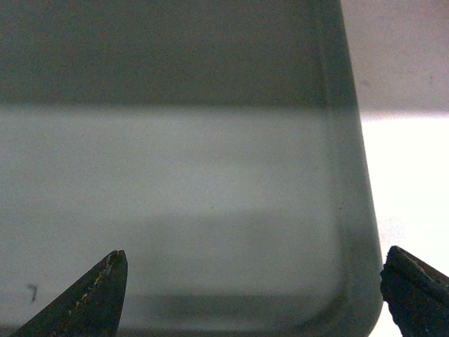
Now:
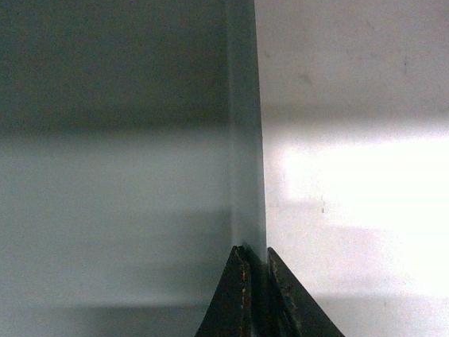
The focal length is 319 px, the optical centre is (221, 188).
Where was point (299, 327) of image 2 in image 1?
on the gripper
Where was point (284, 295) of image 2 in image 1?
on the gripper
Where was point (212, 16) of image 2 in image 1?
[292, 68]
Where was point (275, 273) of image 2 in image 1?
on the gripper
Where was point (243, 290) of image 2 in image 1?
on the gripper
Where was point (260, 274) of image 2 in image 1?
on the gripper
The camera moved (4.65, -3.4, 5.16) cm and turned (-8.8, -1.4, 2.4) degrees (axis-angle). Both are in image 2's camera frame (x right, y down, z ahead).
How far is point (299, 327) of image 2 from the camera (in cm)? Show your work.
In image 1: it moves with the camera, so can't triangulate
Estimated depth ≈ 6.8 cm
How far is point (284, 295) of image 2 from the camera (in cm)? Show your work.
In image 1: it moves with the camera, so can't triangulate
Estimated depth ≈ 7.6 cm
